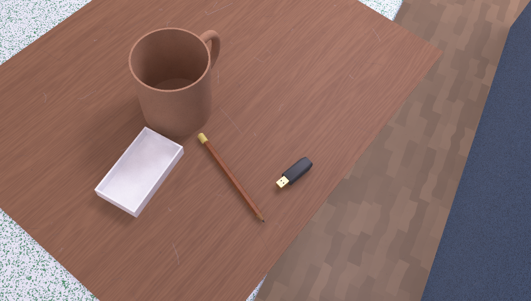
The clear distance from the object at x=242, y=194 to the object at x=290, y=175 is 3cm.
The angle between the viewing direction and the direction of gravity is 28 deg.
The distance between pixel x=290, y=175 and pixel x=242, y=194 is 5cm.
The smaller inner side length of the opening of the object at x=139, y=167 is 4cm.
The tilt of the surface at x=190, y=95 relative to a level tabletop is 90 deg.
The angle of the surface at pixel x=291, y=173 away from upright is 89 deg.
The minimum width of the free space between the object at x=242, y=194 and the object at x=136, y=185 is 2cm.
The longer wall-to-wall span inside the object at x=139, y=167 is 8cm.
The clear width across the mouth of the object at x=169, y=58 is 8cm.
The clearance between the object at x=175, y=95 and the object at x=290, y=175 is 11cm.
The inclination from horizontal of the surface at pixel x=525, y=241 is 90 deg.
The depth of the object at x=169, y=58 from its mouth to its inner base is 8cm.
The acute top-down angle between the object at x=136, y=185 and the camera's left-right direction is 61 deg.
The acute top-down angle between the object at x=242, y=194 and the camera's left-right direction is 54 deg.
